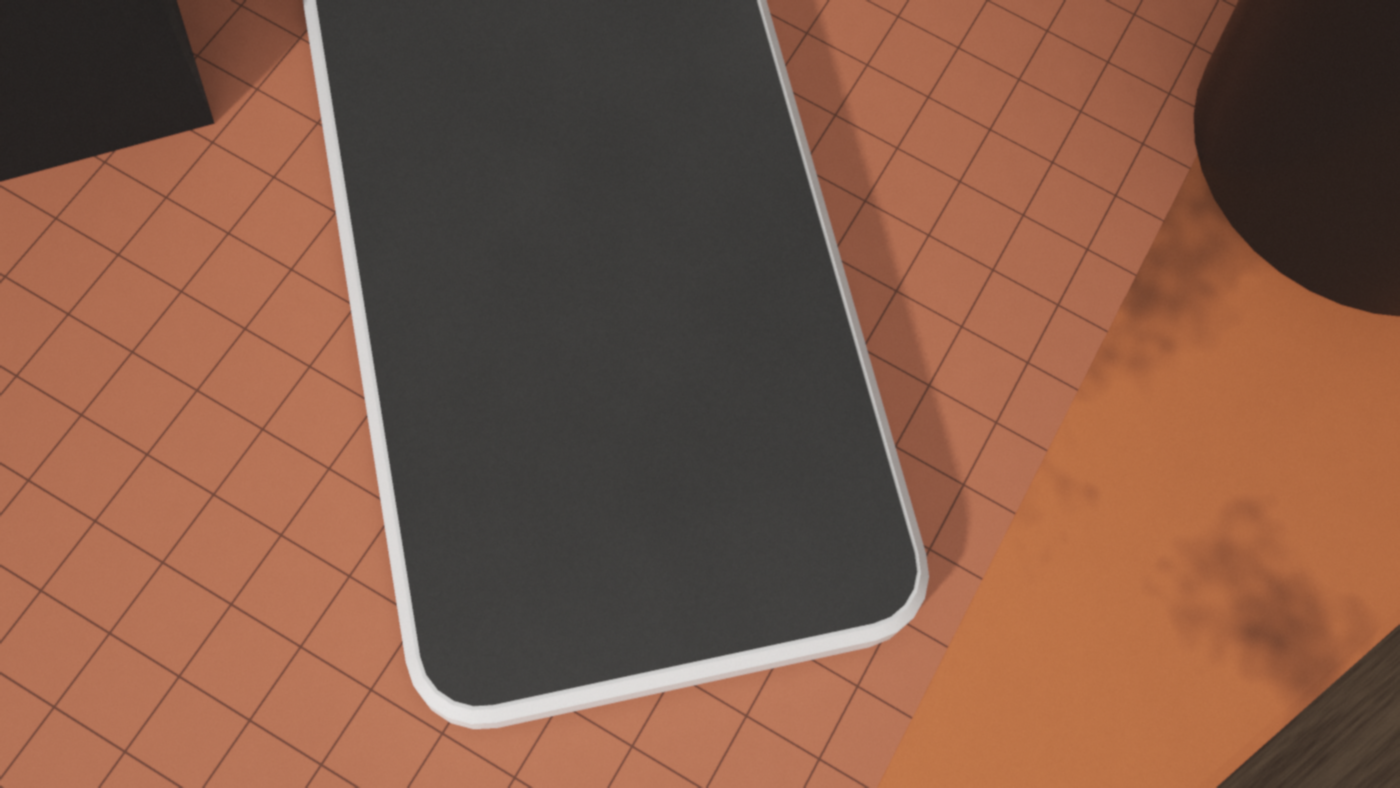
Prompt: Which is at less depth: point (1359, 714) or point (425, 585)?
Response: Point (425, 585).

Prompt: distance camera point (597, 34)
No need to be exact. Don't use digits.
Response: Twenty-two centimetres.

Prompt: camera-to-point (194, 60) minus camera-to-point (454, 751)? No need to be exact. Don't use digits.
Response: Three centimetres.

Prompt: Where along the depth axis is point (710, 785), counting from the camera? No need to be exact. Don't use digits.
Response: Nineteen centimetres.

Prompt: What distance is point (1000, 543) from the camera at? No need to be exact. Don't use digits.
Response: Twenty-one centimetres.

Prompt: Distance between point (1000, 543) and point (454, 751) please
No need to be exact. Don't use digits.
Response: Eight centimetres.

